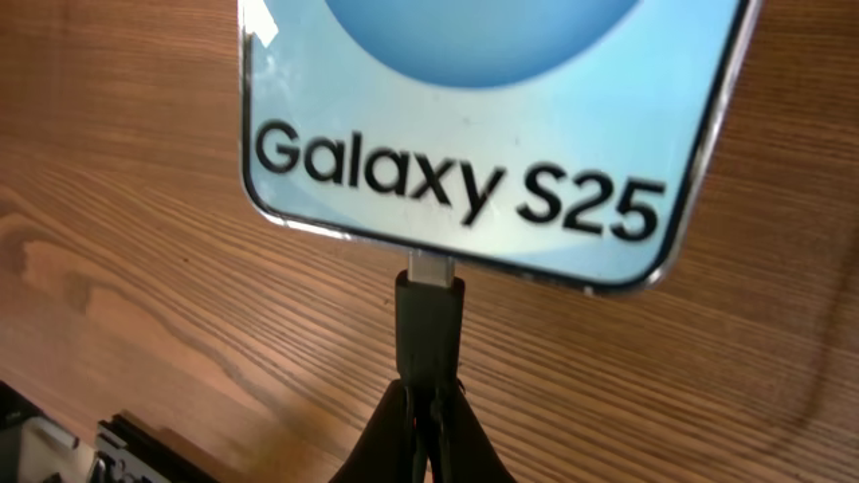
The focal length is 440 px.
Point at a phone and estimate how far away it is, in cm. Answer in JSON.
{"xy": [481, 132], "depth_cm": 6.2}
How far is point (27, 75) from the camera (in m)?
0.459
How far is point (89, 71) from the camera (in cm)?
41.7
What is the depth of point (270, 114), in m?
0.070
